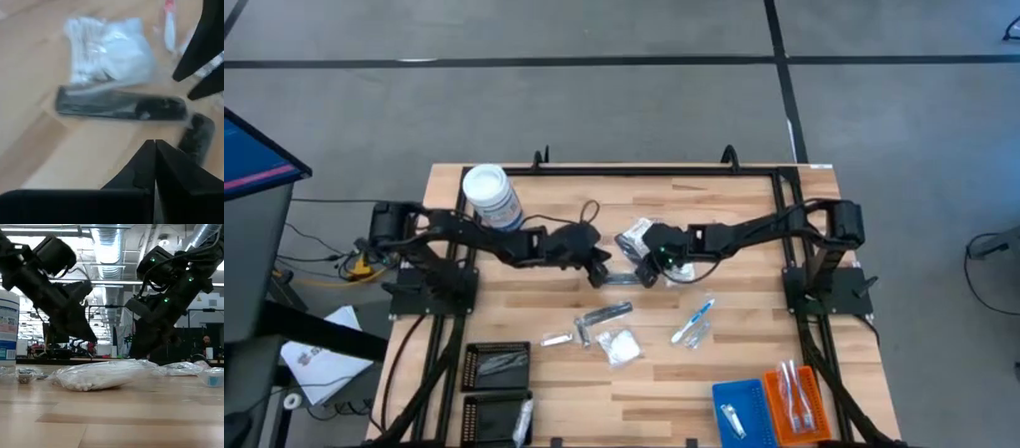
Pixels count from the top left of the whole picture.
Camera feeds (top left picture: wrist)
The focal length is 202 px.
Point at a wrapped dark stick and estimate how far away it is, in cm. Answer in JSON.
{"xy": [119, 106], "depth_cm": 18.9}
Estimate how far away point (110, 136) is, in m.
0.17
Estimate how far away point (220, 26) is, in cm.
16.2
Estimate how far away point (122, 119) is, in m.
0.18
